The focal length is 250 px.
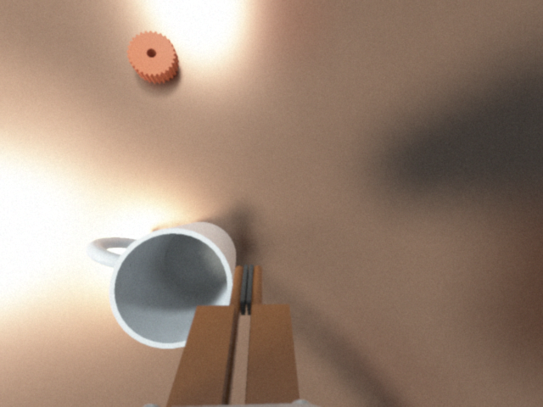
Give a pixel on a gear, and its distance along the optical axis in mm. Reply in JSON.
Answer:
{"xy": [148, 51], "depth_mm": 244}

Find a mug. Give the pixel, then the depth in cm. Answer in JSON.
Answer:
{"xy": [166, 279], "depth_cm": 23.8}

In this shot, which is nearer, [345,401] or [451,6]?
[345,401]

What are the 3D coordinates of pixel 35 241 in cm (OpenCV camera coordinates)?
(-22.5, 3.6, 23.8)

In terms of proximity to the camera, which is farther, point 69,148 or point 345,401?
point 345,401

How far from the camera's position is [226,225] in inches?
10.22

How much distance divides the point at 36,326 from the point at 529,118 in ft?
1.922

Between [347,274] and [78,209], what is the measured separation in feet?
0.925

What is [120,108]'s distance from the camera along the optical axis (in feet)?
0.825

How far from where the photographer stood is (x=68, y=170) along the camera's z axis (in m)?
0.244

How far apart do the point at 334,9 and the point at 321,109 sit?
0.382ft

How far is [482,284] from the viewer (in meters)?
0.292

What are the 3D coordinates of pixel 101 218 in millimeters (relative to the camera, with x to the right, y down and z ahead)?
(-167, 15, 246)

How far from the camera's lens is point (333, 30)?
0.281 m

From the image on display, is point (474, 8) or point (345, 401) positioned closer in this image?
point (345, 401)

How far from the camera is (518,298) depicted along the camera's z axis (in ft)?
0.974

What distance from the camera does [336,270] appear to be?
272 millimetres

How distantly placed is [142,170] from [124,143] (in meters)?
0.032

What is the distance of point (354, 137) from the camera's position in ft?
0.918
